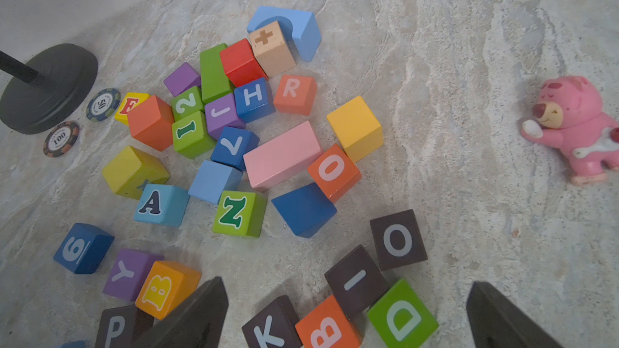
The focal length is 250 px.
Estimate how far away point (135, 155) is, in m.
0.21
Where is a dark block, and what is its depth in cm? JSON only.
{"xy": [395, 230], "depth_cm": 16.6}
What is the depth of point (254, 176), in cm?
20.1
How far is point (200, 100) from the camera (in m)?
0.24
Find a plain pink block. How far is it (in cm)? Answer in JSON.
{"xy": [285, 156], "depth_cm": 20.2}
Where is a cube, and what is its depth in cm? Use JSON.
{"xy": [403, 321], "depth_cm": 14.7}
